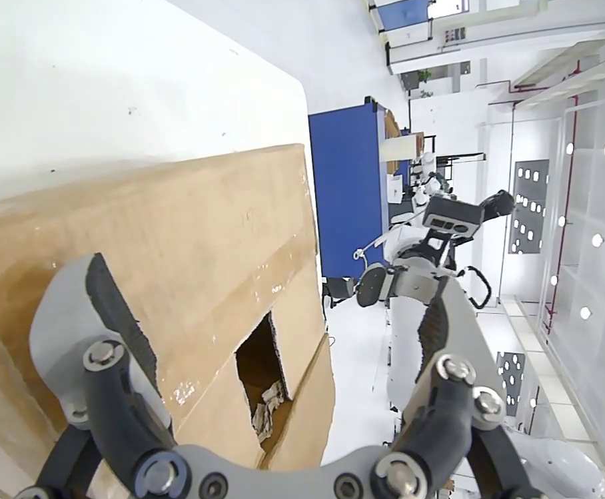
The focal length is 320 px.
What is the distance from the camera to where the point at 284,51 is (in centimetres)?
236.0

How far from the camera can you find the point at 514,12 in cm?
581.2

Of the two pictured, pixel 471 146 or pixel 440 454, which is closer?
pixel 440 454

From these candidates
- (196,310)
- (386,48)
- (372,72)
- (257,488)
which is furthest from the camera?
(386,48)

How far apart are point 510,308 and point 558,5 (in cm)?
653.4

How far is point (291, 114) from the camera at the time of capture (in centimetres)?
75.1

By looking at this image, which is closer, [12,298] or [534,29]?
[12,298]

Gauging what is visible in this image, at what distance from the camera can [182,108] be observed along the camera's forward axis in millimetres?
396

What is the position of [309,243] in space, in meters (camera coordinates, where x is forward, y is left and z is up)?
(0.334, -0.007, 0.006)

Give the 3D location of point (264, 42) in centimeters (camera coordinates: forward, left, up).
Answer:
(208.1, 24.7, 133.2)

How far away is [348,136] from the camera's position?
1.12m

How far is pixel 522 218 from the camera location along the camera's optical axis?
805.5 centimetres

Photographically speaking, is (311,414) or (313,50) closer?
(311,414)

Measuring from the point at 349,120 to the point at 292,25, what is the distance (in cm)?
191.3

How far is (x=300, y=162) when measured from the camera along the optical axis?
1.004 ft

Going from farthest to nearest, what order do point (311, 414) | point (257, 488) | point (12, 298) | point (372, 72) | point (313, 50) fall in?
point (372, 72), point (313, 50), point (311, 414), point (12, 298), point (257, 488)

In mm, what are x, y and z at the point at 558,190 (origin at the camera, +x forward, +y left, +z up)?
(7769, -6086, 1414)

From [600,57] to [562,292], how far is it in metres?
5.33

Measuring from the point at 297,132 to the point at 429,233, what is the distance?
44.3 centimetres

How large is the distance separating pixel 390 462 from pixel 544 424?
31.909ft

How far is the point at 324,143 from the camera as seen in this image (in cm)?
115.4

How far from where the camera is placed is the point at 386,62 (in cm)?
658.5

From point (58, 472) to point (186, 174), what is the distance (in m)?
0.12
